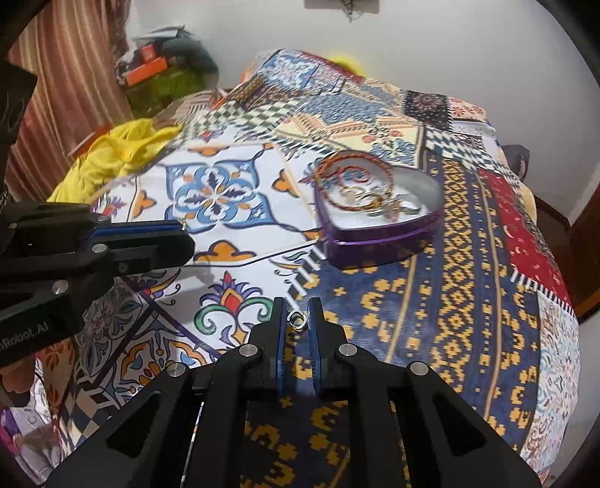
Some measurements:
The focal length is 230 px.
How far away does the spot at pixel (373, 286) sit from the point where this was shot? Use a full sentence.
Along the camera's viewing axis, the spot at pixel (373, 286) is 13.5 centimetres out.

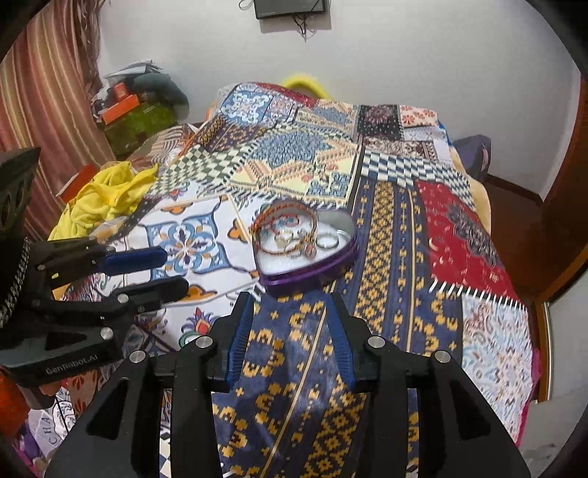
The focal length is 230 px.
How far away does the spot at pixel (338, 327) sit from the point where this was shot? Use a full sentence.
Along the camera's viewing axis, the spot at pixel (338, 327) is 9.4 centimetres out.

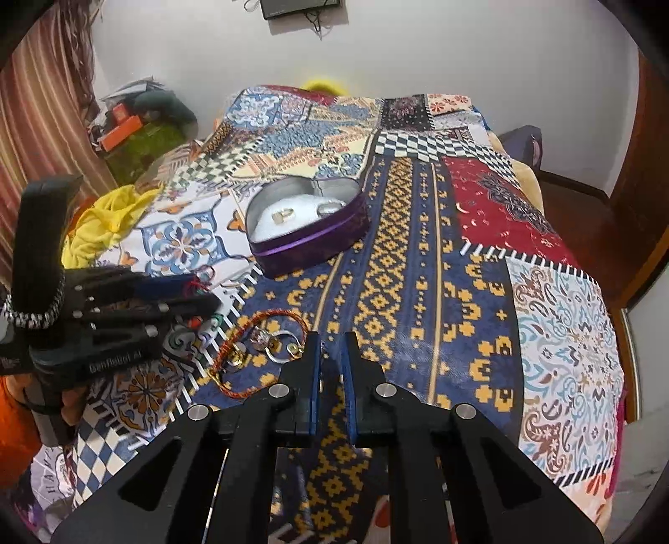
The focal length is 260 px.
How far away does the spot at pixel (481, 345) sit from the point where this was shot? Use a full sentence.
Along the camera's viewing axis, the spot at pixel (481, 345) is 11.9 centimetres out.

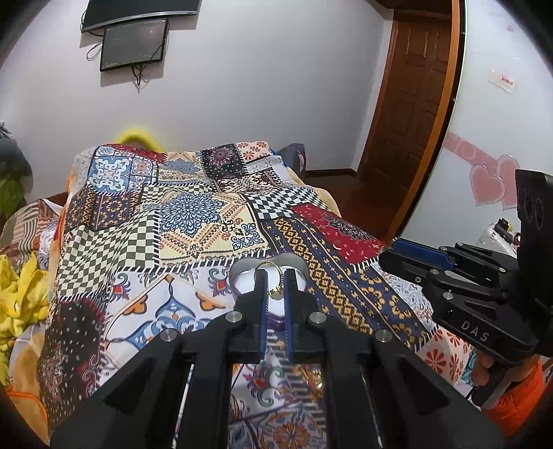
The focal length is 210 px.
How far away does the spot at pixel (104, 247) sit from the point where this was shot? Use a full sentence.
Along the camera's viewing axis, the spot at pixel (104, 247) is 28.4 centimetres out.

